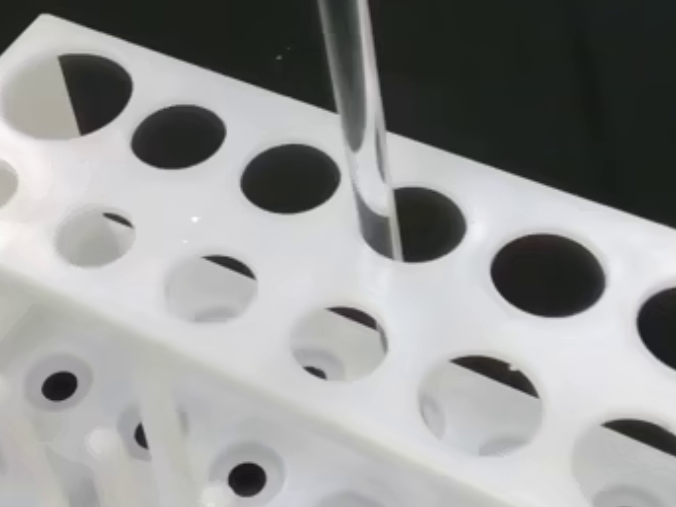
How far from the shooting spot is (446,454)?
215mm

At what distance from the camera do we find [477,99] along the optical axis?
390 millimetres

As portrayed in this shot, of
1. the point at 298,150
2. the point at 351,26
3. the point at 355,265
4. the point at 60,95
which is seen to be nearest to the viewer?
the point at 351,26

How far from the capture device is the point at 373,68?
0.208 m

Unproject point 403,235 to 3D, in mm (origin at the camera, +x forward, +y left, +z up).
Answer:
(258, -14, 4)

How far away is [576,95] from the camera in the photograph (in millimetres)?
390

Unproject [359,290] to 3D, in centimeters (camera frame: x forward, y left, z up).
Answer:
(23.8, -0.4, -0.7)

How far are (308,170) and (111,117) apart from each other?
56 mm

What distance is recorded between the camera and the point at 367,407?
8.72 inches

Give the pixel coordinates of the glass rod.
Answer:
(343, 12)

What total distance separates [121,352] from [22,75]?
79 mm

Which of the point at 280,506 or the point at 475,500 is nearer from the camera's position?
the point at 475,500

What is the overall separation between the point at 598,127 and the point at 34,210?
0.642ft

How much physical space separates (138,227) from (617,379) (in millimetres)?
99

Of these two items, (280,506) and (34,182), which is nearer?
(34,182)

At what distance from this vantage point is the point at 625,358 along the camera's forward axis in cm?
22.7

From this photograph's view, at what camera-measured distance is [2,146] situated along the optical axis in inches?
10.41

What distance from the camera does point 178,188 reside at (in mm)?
256
